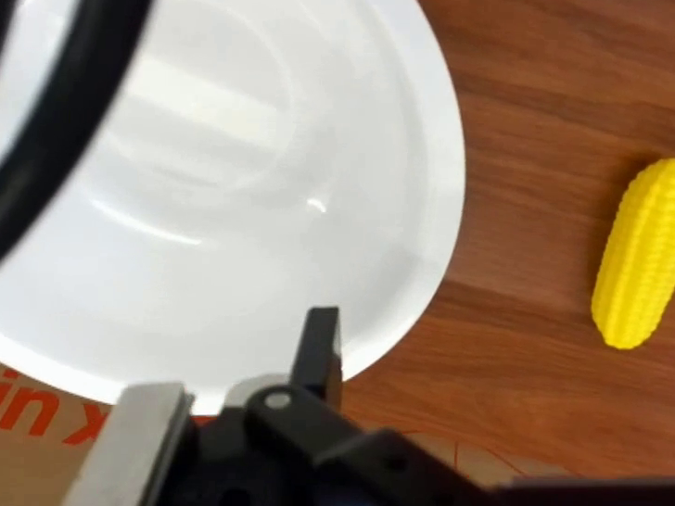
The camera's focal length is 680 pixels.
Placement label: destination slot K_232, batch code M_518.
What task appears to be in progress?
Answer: Possibly tabletop pick-and-place.
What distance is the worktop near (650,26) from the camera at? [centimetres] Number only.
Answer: 23.5
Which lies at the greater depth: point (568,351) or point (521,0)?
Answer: point (568,351)
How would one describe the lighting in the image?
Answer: Bright, with glossy reflections.
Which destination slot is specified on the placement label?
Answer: The specified destination slot is K_232.
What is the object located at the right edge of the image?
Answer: It is a yellow toy ear of corn.
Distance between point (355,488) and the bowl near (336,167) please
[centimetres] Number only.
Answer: 18.9
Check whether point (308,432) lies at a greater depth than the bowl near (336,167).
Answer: no
